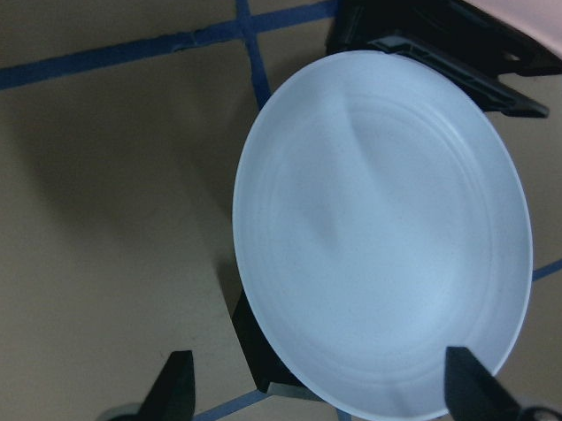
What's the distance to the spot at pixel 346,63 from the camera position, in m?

0.217

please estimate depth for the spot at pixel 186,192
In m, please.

0.247

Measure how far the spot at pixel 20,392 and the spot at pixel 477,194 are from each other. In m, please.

0.306

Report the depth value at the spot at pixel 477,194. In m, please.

0.268

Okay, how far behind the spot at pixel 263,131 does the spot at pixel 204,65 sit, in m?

0.039

